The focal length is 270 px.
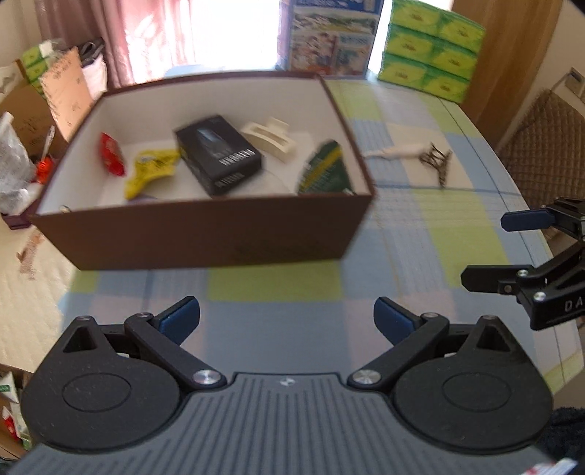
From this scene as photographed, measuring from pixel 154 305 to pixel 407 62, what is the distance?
742 millimetres

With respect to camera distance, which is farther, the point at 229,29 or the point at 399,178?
the point at 229,29

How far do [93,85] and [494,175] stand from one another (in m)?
1.642

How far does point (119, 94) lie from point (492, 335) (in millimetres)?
480

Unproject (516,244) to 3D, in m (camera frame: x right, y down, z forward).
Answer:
(0.401, 0.022, 0.350)

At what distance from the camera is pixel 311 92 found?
1.228ft

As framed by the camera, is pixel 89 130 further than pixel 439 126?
No

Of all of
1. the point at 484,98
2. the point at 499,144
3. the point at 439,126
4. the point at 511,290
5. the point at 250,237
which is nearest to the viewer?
the point at 511,290

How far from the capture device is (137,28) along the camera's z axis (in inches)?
39.27

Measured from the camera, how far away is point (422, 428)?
39 millimetres

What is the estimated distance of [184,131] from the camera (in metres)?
0.358

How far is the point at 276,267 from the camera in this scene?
0.997 feet

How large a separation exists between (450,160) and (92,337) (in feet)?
1.858

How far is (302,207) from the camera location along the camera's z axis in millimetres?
222

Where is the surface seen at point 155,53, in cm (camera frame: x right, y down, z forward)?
(-75.4, -101.9, 117.5)

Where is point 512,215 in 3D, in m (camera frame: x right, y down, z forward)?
(0.210, -0.016, 0.190)

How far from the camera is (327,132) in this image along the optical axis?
0.346 m

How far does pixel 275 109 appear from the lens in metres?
0.396

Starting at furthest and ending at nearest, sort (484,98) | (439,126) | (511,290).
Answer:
(484,98) > (439,126) > (511,290)

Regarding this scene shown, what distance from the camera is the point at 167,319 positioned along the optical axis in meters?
0.101

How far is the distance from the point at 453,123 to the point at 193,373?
0.704 metres

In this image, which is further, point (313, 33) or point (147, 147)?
point (313, 33)

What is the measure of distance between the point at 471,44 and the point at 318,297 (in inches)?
28.45
